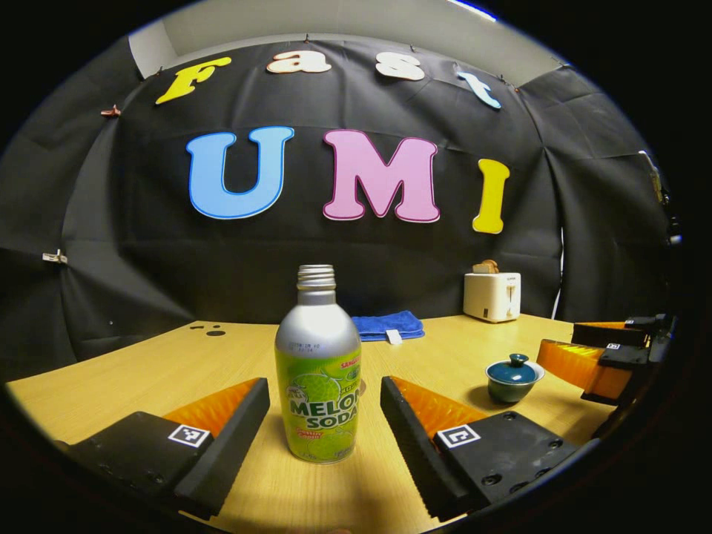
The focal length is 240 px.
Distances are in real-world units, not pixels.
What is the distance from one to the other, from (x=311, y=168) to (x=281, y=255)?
0.904ft

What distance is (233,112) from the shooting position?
0.50 m

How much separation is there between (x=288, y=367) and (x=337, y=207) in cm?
53.0

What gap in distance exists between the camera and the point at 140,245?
0.48m

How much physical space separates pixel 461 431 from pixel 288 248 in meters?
0.59

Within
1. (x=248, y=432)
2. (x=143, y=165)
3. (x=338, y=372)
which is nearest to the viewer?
(x=248, y=432)

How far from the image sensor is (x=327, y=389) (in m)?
0.12

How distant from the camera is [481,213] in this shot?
2.338ft

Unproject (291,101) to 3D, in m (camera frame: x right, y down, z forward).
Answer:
(-0.172, -0.573, 0.529)

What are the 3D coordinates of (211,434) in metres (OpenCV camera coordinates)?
(-0.054, 0.077, 0.057)

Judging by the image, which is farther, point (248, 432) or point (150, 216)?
point (150, 216)

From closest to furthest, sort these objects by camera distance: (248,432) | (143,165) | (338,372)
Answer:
(248,432) < (338,372) < (143,165)

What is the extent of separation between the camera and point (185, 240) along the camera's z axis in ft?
1.73

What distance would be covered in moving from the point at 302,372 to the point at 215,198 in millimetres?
588

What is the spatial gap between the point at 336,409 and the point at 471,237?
75.7 cm

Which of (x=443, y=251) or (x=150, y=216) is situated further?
(x=443, y=251)

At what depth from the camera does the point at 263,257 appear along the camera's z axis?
595mm

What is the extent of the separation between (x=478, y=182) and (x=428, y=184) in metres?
0.21

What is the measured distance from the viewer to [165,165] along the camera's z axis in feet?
1.54

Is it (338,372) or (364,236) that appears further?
(364,236)

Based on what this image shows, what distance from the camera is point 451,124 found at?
2.032 feet

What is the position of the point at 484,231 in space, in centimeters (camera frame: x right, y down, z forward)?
(45.2, -14.1, 73.2)

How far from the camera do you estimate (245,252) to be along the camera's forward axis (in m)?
0.58
